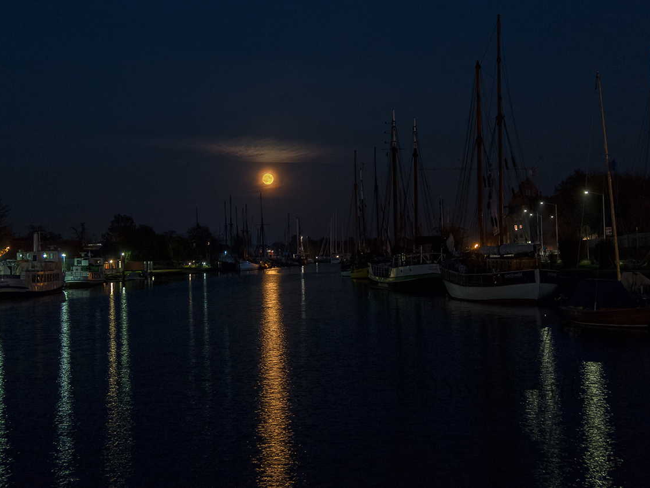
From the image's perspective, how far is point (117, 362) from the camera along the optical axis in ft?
70.2

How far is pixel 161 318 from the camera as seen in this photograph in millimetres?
37601

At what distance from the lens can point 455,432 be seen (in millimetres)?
12014

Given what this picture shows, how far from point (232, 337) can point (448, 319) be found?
482 inches

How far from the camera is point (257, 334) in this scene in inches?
1134

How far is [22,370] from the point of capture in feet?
66.0

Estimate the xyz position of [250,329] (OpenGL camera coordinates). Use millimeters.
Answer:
(-3851, -4412, -31054)

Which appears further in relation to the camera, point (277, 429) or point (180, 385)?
point (180, 385)

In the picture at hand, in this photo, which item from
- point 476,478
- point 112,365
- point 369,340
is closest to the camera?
point 476,478

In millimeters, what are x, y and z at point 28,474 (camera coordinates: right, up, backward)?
(-5026, -3898, -10174)

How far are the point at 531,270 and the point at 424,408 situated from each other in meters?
26.0

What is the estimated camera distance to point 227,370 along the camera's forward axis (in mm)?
19469

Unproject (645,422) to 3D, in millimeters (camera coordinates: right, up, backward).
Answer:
(6711, -3729, -12450)

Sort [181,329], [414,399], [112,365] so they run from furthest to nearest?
[181,329], [112,365], [414,399]

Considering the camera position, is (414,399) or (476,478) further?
(414,399)

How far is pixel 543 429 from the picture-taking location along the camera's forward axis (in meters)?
12.0

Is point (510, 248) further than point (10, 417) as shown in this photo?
Yes

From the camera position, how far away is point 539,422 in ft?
41.0

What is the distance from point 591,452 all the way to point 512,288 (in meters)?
29.1

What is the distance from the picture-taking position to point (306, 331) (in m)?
29.2

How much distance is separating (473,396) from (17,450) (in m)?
10.3

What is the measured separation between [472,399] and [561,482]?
5.53 metres

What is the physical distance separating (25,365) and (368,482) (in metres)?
16.1
